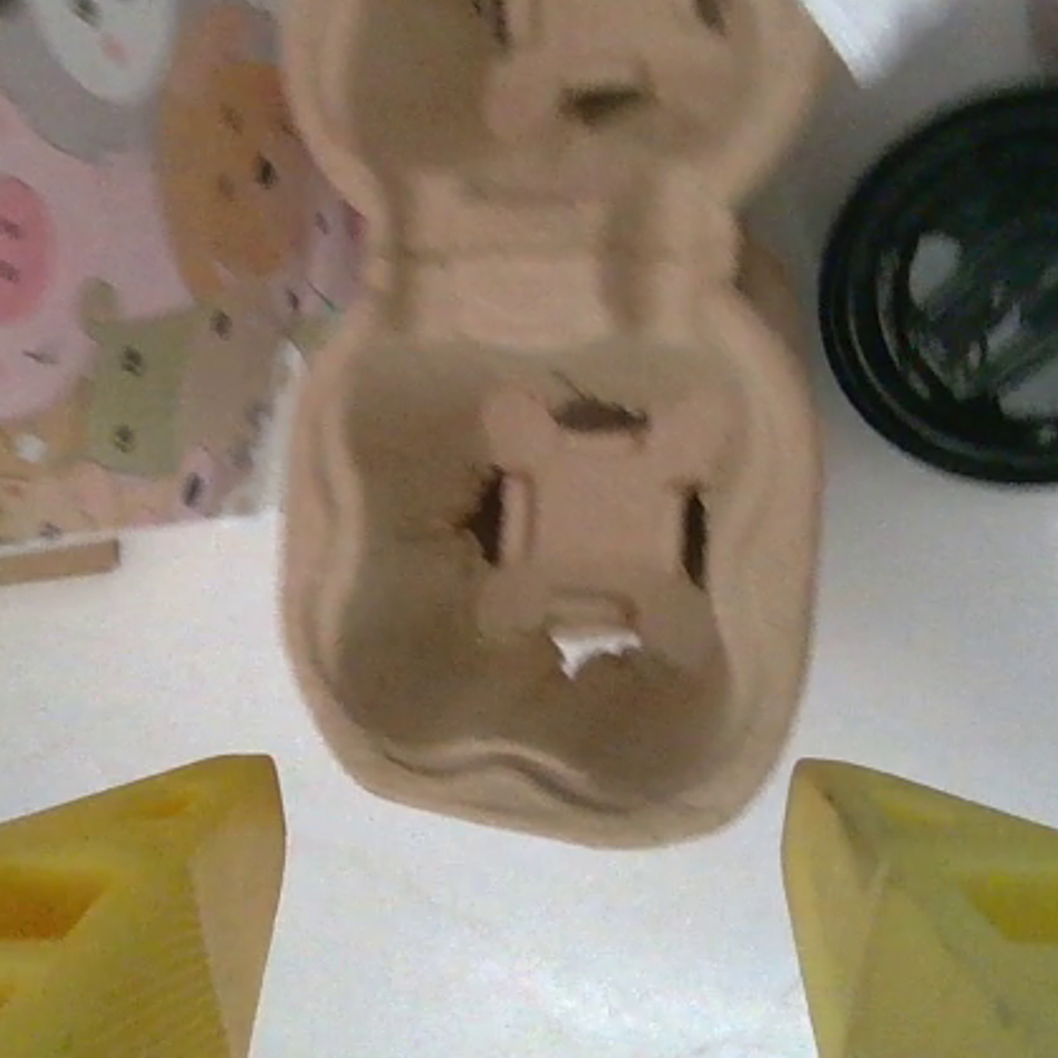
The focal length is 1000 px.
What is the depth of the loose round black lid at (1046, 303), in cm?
21.9
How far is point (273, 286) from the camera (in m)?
0.266
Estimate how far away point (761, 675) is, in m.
0.163
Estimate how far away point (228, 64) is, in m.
0.234
